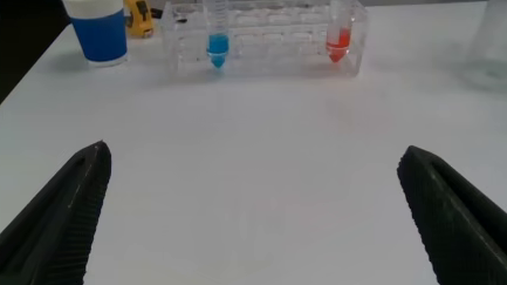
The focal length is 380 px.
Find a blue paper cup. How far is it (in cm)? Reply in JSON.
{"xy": [91, 0], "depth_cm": 45.1}
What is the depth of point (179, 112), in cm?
42.0
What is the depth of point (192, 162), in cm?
35.5
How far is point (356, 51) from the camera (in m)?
0.45
